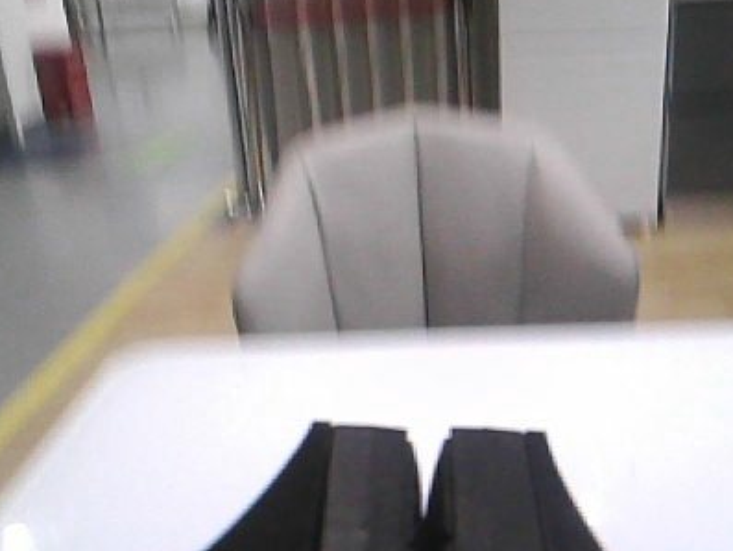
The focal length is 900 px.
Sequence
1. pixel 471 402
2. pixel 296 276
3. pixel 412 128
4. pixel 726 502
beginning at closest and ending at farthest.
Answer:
pixel 726 502 < pixel 471 402 < pixel 296 276 < pixel 412 128

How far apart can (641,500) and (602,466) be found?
1.83 inches

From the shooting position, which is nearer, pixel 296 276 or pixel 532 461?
pixel 532 461

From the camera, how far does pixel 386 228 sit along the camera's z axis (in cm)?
115.8

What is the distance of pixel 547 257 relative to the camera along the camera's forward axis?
110.8 cm

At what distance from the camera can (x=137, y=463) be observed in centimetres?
73.6

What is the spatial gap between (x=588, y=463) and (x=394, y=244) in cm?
53.1

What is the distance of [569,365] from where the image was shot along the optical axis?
837mm

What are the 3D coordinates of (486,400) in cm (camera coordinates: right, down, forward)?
(10.5, 10.9, 78.7)

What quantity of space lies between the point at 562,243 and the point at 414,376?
1.136ft

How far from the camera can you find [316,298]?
1113 millimetres

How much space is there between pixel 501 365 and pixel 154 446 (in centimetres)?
32.0

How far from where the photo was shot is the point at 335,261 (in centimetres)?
113.7

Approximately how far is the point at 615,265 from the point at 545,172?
0.497 feet

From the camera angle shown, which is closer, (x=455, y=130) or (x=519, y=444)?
(x=519, y=444)

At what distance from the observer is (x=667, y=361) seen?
0.827m

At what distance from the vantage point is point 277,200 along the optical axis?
113.4 centimetres

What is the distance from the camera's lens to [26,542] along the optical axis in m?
0.654

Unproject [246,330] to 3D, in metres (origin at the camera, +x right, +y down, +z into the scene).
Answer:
(-0.136, 0.062, 1.043)

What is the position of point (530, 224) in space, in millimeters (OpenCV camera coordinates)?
(206, -64, 1122)

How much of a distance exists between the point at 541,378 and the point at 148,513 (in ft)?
1.177

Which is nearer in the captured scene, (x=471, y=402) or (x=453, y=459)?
(x=453, y=459)

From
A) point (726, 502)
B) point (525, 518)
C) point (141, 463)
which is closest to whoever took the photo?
point (525, 518)
